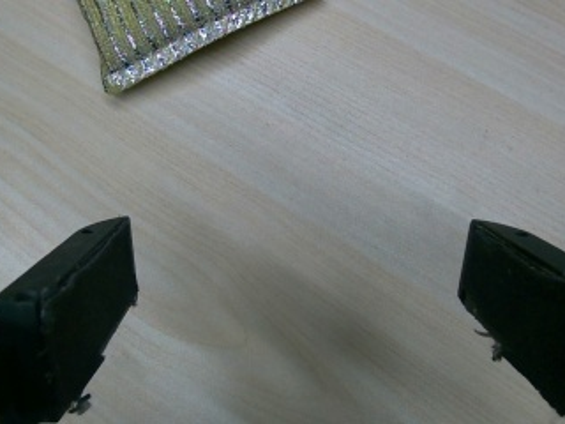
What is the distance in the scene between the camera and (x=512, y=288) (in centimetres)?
7.7

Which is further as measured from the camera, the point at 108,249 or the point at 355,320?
the point at 355,320

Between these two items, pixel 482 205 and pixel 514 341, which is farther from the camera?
pixel 482 205

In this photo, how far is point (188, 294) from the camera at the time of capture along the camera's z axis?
137 millimetres

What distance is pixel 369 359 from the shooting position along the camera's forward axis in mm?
133

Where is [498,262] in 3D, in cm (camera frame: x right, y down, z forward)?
(4.5, 1.0, 8.1)

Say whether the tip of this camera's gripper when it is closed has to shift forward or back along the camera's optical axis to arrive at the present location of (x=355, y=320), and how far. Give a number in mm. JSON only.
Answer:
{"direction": "forward", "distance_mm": 23}

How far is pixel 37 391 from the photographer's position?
0.06 metres

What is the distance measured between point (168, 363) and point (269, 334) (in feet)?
0.12

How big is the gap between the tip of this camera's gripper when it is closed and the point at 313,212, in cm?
3.1

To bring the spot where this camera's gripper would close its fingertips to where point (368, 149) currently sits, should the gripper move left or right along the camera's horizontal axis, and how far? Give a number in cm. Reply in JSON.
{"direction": "right", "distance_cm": 2.9}

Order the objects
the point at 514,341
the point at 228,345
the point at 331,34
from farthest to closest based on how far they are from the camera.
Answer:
the point at 331,34
the point at 228,345
the point at 514,341

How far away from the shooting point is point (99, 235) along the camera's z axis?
3.15 inches

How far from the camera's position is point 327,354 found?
0.13 m

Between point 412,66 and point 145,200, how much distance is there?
0.12 meters

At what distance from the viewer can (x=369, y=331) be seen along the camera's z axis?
13.5 centimetres

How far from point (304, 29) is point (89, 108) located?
0.305 ft

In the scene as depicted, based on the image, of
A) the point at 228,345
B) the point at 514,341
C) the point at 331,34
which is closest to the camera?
the point at 514,341

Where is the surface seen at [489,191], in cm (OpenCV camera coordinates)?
(7.6, -0.7, 14.3)

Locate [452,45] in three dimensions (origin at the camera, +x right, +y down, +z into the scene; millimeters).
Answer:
(67, -66, 154)

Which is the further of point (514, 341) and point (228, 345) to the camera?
point (228, 345)

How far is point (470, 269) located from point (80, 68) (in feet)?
0.52

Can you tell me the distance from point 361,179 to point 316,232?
26 millimetres

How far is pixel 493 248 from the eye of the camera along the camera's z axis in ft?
0.27

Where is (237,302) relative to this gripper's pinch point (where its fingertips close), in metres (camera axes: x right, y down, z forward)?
(-0.020, 0.026, 0.024)

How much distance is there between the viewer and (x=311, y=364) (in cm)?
13.3
